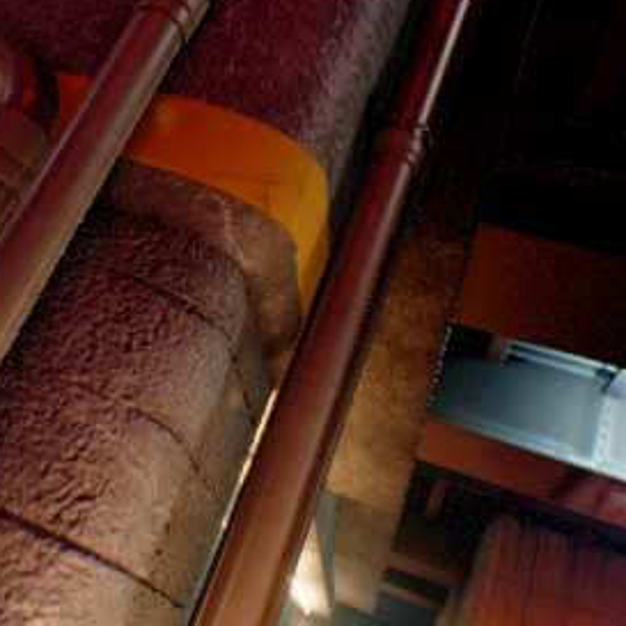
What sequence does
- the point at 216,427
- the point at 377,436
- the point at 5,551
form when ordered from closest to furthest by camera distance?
the point at 5,551 < the point at 216,427 < the point at 377,436

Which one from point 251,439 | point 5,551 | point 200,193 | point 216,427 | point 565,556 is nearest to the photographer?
point 5,551

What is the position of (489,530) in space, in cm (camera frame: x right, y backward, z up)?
(421, -1946, -537)

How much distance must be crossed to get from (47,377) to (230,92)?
3.94ft

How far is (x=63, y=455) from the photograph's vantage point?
6.76 feet

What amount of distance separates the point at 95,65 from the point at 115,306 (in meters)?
1.03

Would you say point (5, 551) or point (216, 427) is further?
point (216, 427)

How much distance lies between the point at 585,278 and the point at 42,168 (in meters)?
6.41

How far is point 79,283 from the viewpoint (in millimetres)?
2297

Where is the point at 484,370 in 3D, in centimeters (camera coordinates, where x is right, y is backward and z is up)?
(266, -1245, -89)

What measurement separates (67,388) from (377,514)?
1723 centimetres

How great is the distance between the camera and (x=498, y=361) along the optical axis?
1236 cm

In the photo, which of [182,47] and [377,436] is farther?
[377,436]

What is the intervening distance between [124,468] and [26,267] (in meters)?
0.65

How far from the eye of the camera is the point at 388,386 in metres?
9.28

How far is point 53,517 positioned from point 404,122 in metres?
2.06

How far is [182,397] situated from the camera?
2.28 metres

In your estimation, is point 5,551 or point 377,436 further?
point 377,436

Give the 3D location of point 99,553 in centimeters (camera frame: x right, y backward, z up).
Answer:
(-61, -203, -67)

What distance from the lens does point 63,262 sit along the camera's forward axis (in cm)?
233

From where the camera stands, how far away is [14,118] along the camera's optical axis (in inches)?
86.6

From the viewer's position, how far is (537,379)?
12.4 meters

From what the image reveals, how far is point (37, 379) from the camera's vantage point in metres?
2.15
